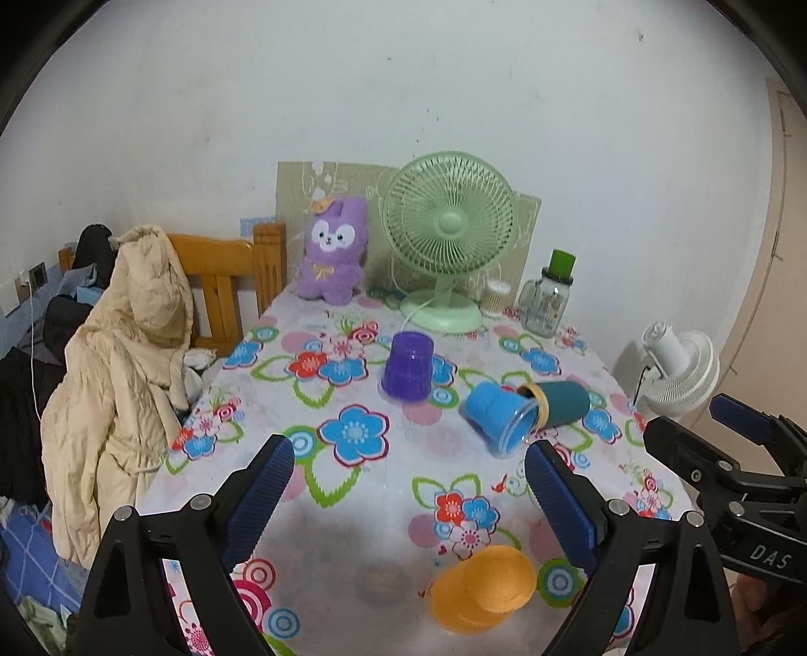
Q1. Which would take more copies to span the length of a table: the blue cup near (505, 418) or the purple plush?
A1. The blue cup

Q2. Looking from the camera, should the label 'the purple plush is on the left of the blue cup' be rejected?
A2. No

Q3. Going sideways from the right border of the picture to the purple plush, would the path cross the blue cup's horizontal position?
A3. Yes

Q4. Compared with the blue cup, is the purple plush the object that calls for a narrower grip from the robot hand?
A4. No

